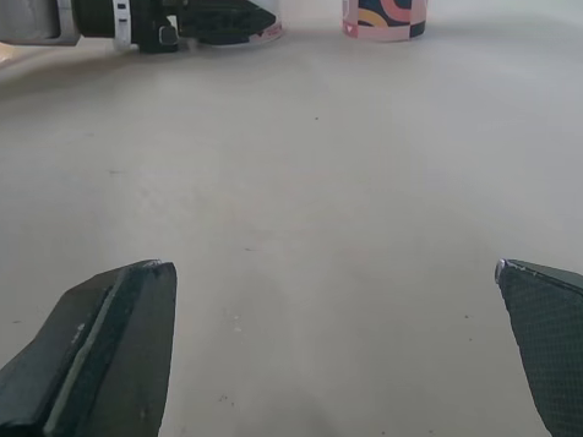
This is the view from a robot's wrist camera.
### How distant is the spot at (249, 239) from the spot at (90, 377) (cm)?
12.0

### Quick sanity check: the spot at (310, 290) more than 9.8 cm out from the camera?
Yes.

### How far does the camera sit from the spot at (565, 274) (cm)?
8.4

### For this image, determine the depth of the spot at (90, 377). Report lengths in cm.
6.0

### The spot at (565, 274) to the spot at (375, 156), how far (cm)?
14.6

